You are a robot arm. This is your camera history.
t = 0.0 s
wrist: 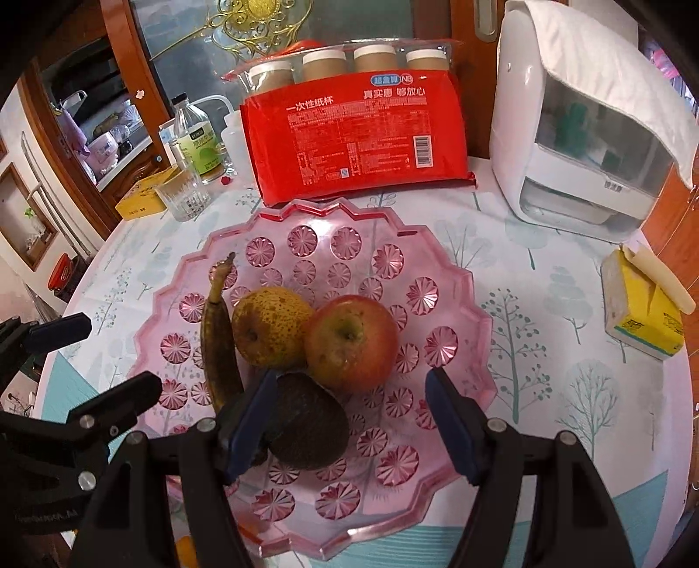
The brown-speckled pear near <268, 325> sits 18 centimeters from the camera.
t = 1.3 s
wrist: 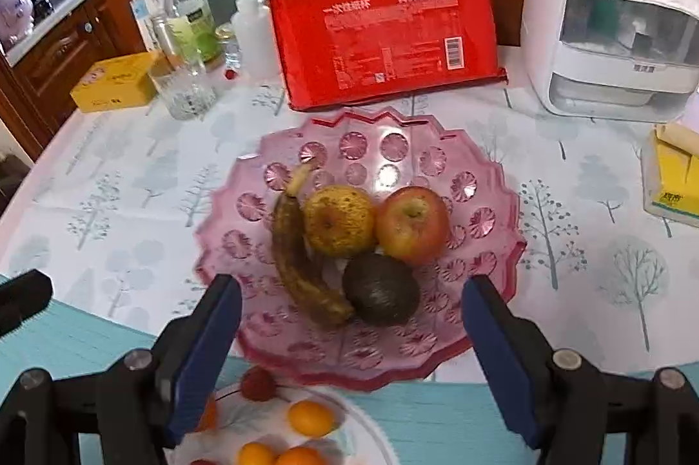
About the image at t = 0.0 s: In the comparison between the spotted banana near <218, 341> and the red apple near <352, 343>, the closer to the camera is the red apple.
